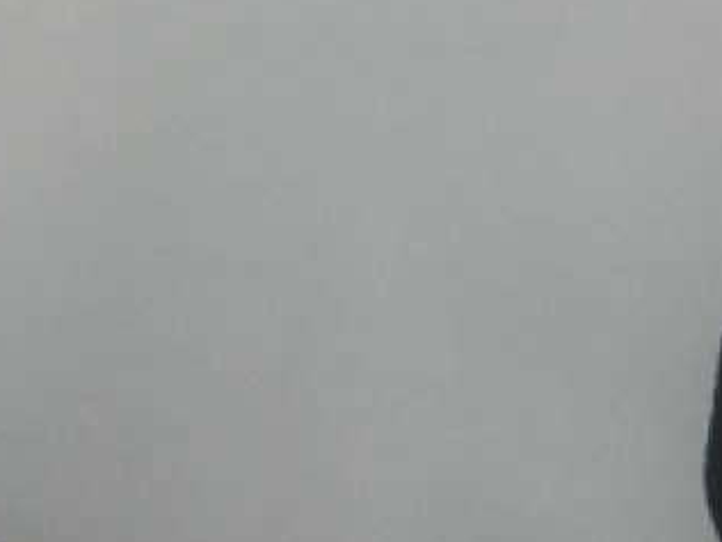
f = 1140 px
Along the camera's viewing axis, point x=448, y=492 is 34.3 centimetres out.
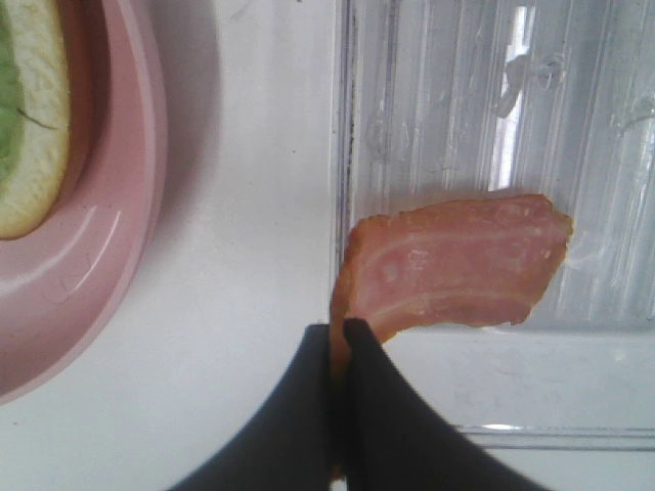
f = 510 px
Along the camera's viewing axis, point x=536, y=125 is 16.6 centimetres out.
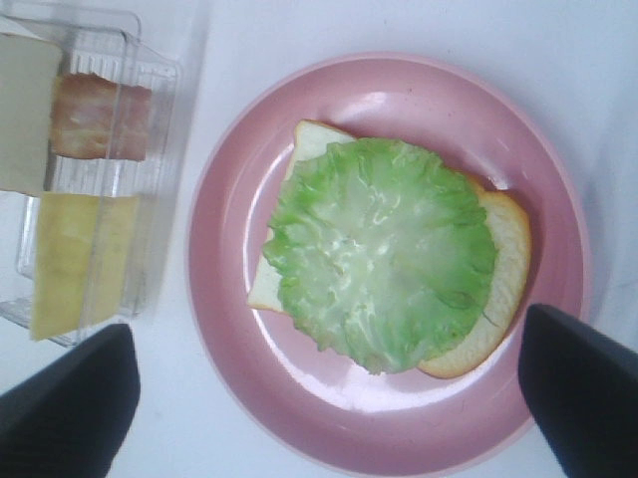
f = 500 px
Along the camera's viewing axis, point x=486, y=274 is 22.4 centimetres out.
